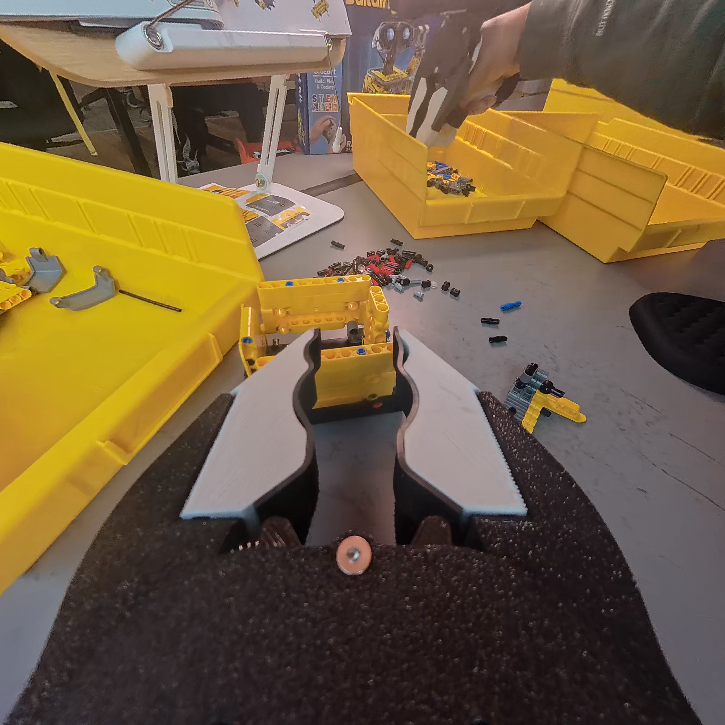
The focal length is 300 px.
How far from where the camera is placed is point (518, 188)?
445mm

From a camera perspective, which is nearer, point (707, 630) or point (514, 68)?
point (707, 630)

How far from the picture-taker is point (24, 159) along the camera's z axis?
8.72 inches

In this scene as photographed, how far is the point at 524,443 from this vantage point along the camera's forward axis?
0.257ft

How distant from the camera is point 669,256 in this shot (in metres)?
0.412

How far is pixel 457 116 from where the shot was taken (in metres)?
0.391

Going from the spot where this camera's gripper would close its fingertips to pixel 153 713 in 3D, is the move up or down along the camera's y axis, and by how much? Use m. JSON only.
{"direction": "down", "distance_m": 0.057}

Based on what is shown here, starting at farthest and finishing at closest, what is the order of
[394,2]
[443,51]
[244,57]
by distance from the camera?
[443,51]
[394,2]
[244,57]

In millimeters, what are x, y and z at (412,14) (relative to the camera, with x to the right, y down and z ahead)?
(52, -361, 316)

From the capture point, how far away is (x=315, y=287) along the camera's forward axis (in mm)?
190

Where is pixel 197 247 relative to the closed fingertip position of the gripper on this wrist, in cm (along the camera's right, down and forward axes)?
(-12.0, -7.0, 6.9)

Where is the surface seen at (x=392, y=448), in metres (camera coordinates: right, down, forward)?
(0.020, 0.056, 0.199)

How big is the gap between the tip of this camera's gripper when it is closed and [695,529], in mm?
227

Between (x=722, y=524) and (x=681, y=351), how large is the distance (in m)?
0.142

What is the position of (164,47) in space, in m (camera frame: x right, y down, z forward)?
(-0.129, -0.206, 0.198)

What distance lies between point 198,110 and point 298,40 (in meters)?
2.173

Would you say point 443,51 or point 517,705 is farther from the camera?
point 443,51

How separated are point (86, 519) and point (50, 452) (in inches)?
2.08

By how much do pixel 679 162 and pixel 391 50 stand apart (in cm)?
48.0

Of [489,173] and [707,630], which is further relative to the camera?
[489,173]

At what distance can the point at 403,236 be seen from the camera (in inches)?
15.47

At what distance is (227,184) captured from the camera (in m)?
0.464

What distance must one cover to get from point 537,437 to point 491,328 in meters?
0.112

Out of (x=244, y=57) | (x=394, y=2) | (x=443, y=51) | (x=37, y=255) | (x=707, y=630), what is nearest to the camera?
(x=707, y=630)

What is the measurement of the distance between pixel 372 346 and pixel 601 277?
0.358 metres

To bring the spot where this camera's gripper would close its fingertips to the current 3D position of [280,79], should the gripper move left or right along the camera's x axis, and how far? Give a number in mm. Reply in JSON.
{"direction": "left", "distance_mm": 88}

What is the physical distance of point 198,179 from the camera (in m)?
0.469
